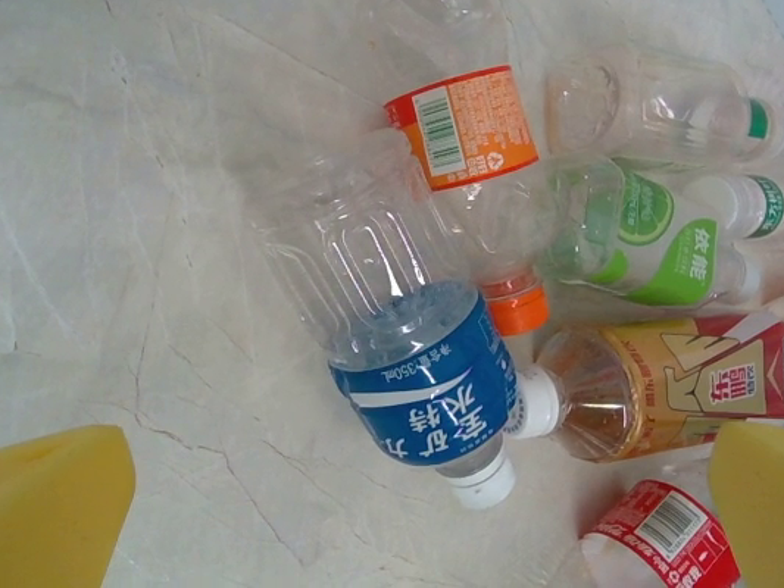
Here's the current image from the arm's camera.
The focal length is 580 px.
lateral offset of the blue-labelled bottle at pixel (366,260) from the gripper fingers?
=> Left: 0.017 metres
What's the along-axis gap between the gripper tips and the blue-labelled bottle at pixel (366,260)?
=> About 0.102 metres
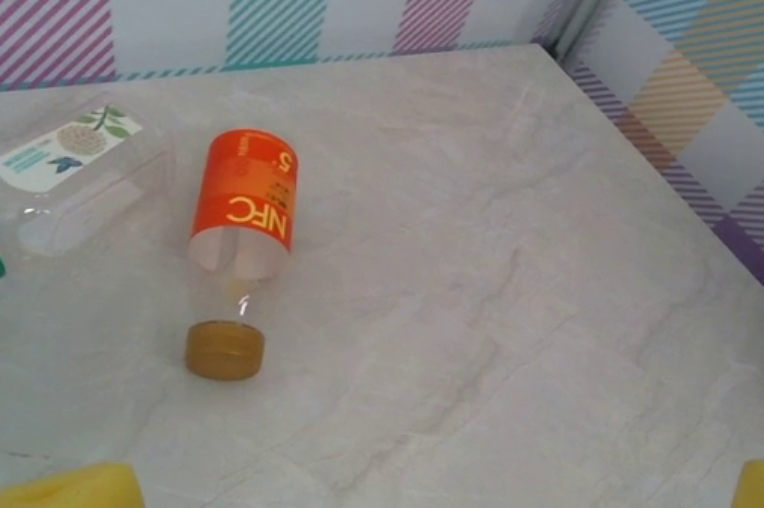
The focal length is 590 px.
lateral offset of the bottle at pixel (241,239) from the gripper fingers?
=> Left: 0.110 metres
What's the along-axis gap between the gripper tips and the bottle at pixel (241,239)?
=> About 0.244 metres
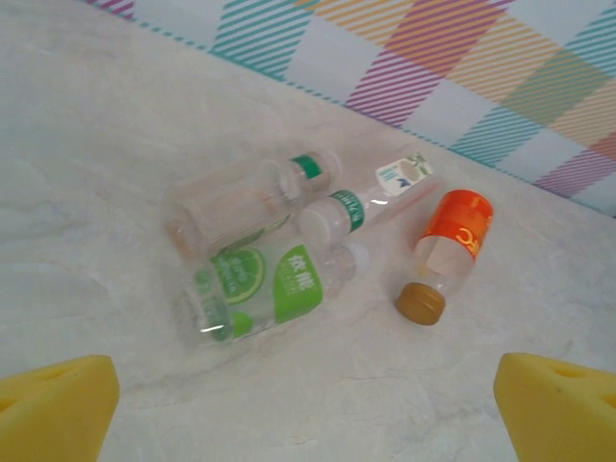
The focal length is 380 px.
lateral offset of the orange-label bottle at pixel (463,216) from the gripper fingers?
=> Right: 0.160 metres
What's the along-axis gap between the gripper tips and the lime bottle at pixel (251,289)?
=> About 0.140 metres
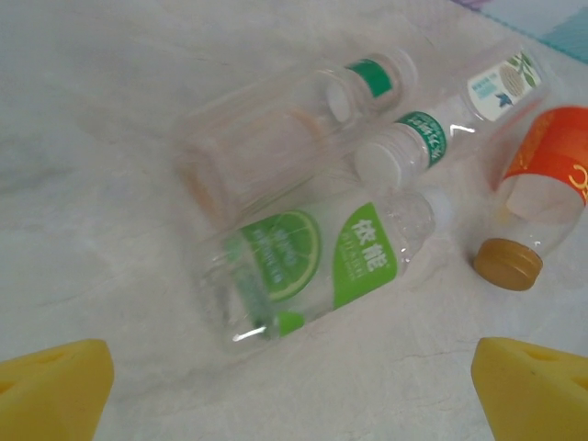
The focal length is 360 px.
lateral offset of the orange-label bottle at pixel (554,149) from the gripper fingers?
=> Right: 0.194 metres
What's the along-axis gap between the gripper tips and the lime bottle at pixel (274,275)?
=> About 0.067 metres
